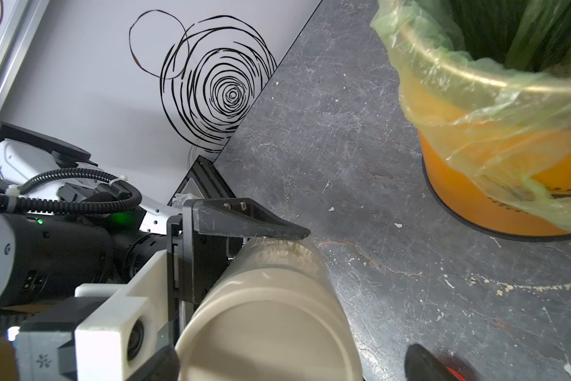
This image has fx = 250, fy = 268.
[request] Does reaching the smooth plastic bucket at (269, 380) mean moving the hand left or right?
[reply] Left.
